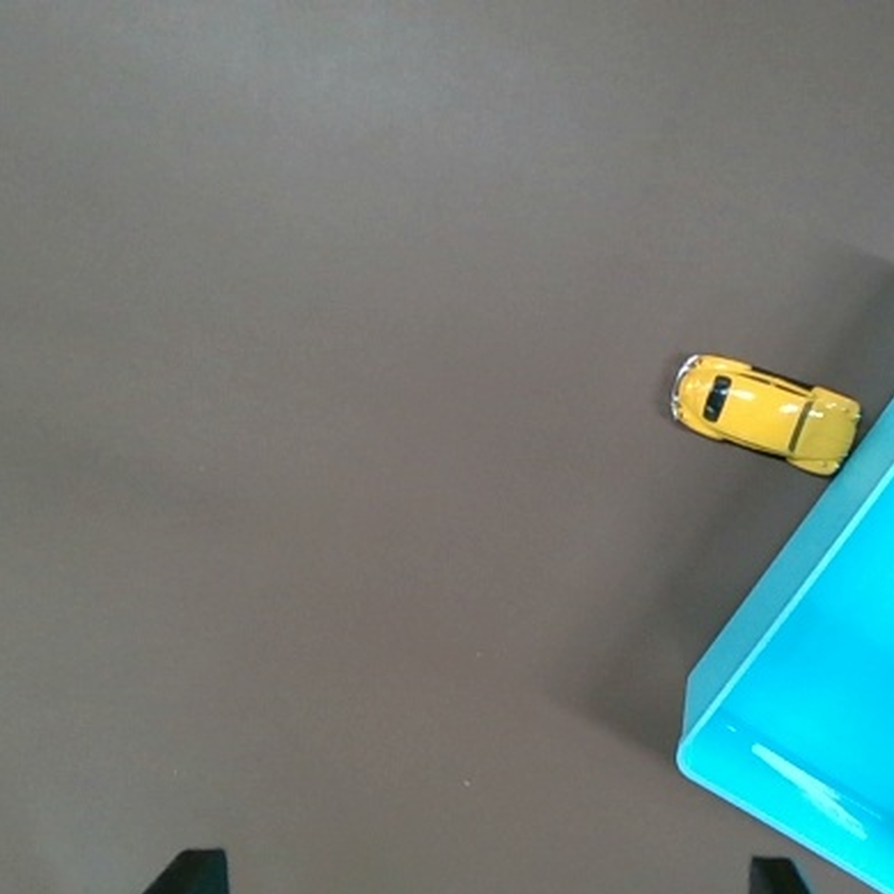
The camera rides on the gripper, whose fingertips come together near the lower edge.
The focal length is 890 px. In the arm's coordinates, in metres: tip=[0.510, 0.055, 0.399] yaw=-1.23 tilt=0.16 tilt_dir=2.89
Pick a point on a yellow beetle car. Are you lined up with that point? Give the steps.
Yellow beetle car: at (725, 400)
Where the gripper would land: (589, 490)
Error right in the picture ≈ 0.080 m
Error up in the picture ≈ 0.057 m
Picture right, in the arm's axes = (cos(yaw), sin(yaw)) = (cos(-1.23), sin(-1.23)) = (0.334, -0.942)
Picture up, in the arm's axes = (-sin(yaw), cos(yaw)) = (0.942, 0.334)
Move = error right × picture right + error up × picture up = 0.080 × (0.334, -0.942) + 0.057 × (0.942, 0.334) = (0.080, -0.056) m
Goal = tip + move = (0.510, 0.055) + (0.080, -0.056) = (0.590, -0.001) m
Length of the move = √(0.080² + (-0.056)²) = 0.098 m
Lined up (within 0.02 m)? 0.098 ≥ 0.02, so no
